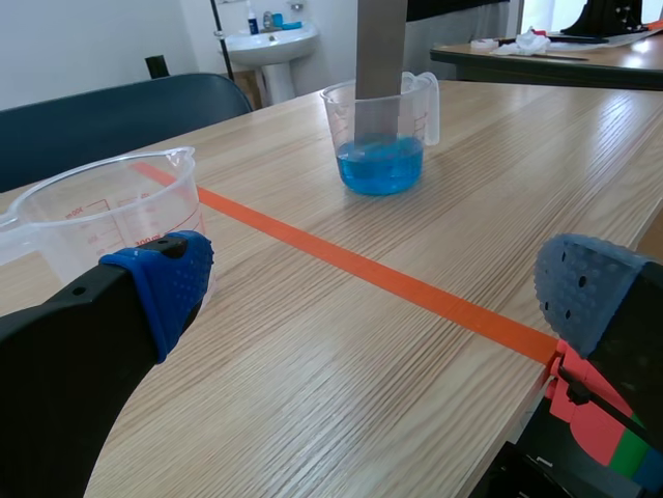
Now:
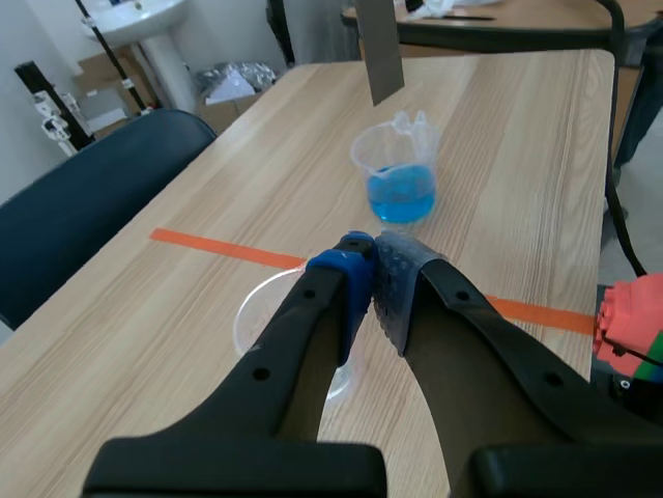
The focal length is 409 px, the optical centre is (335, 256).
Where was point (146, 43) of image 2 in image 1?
[267, 69]
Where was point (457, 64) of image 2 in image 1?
[526, 90]
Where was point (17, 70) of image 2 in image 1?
[146, 59]
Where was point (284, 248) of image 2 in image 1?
[231, 193]
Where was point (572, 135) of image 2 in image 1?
[634, 155]
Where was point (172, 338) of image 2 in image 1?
hidden
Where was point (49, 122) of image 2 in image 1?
hidden
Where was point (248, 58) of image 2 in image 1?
hidden
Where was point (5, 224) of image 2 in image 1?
[13, 121]
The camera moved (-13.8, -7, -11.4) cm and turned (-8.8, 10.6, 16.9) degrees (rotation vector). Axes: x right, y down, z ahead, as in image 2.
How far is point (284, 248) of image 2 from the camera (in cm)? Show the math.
Match in image 1: (231, 193)
Lens distortion: small
With the camera's turn undone = (231, 193) rotated by (8.8, -10.6, -16.9) degrees = (116, 169)
Disparity in x = 116 - 284 = -168 px
Pixels from centre = 116 - 335 = -219 px
Depth = (focal length · move right - pixels from centre · move ahead) / disparity = (409 · (-13.8) - (-219) · (-11.4)) / (-168) = (-5644.2 - 2496.6) / (-168) = -8140.8 / (-168) = 48.5 cm
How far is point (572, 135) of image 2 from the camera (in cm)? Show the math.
Match in image 1: (634, 155)
Lens distortion: small
With the camera's turn undone = (634, 155) rotated by (8.8, -10.6, -16.9) degrees = (498, 30)
Disparity in y = 30 - 135 = -105 px
Pixels from centre = 30 - 256 = -226 px
Depth = (focal length · move down - pixels from centre · move ahead) / disparity = (409 · (-7) - (-226) · (-11.4)) / (-105) = (-2863 - 2576.4) / (-105) = -5439.4 / (-105) = 51.8 cm
